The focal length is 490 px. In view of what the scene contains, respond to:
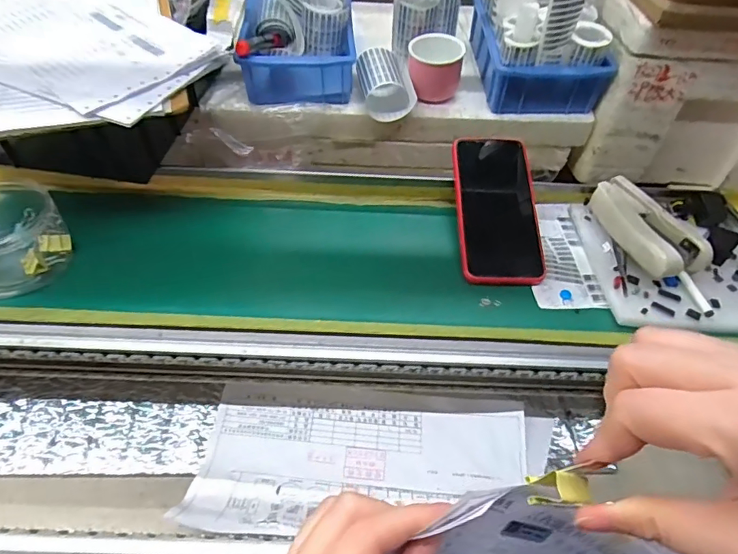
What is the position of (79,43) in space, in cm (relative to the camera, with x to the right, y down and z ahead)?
(-26.8, -21.6, 45.1)

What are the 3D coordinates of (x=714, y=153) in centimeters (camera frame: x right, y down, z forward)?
(41.8, -14.9, 59.0)

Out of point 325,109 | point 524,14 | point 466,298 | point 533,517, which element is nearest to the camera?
point 533,517

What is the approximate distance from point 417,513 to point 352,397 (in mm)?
287

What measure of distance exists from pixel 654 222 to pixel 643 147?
0.506ft

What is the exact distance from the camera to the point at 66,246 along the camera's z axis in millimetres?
452

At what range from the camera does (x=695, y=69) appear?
0.50 m

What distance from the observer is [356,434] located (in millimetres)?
464

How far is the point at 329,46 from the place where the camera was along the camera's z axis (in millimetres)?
564

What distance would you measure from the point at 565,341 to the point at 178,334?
321 millimetres

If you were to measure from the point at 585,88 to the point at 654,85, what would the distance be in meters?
0.07

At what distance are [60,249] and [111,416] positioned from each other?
0.16 metres

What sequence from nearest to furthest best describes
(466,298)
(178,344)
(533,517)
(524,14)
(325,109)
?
1. (533,517)
2. (178,344)
3. (466,298)
4. (524,14)
5. (325,109)

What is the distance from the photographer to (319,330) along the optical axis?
408 mm

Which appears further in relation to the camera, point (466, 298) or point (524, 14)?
point (524, 14)

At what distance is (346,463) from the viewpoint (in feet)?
1.47

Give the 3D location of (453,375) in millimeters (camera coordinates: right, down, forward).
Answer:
(71, 83, 412)

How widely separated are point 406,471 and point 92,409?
0.996 ft

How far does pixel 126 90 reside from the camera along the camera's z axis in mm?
403

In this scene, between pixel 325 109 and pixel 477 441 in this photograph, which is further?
pixel 325 109

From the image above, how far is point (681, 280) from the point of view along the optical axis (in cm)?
44.7

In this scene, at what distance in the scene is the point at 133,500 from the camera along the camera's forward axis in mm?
426
